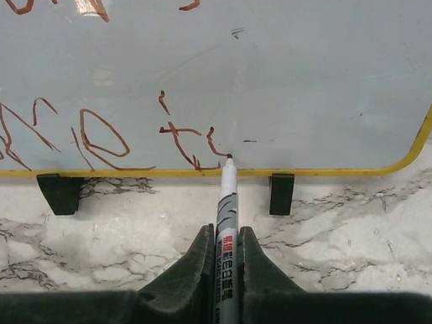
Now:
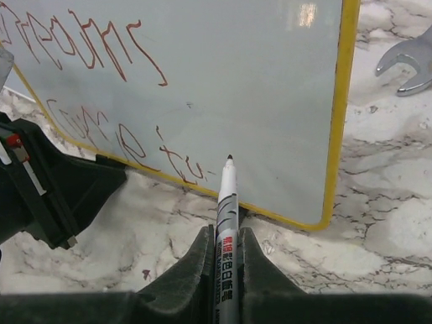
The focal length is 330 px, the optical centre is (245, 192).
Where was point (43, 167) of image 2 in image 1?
moved
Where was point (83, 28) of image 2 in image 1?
out of view
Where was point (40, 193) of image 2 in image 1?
out of view
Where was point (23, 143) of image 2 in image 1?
moved
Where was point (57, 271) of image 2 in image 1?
out of view
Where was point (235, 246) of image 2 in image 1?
on the gripper
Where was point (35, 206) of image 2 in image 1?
out of view
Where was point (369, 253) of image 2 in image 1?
out of view
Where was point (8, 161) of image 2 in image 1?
out of view
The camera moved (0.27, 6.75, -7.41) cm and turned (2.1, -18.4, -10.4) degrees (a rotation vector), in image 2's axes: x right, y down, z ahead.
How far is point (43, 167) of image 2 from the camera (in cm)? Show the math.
Same point in image 1: it moved, so can't triangulate
Estimated depth ≈ 22.4 cm
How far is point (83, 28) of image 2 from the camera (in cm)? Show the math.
Same point in image 1: out of view, so can't triangulate
Estimated depth ≈ 20.3 cm
